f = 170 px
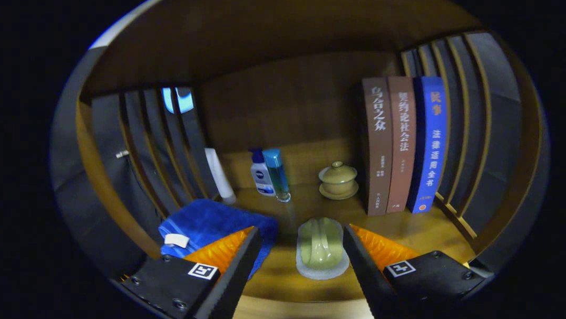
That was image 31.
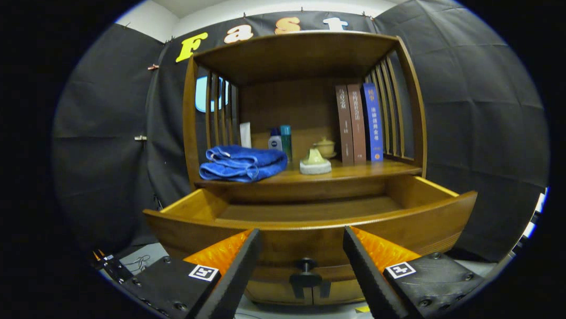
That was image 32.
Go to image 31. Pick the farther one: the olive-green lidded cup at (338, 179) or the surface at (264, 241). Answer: The olive-green lidded cup at (338, 179).
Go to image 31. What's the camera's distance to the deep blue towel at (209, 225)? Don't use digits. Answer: Twenty-five centimetres.
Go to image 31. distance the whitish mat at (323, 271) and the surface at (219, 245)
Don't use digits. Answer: Fifteen centimetres.
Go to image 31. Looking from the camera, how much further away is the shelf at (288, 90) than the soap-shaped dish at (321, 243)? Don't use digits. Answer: Eighteen centimetres.
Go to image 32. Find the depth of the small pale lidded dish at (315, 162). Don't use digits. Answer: Thirty-nine centimetres.
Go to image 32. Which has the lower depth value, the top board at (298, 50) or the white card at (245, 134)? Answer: The top board.
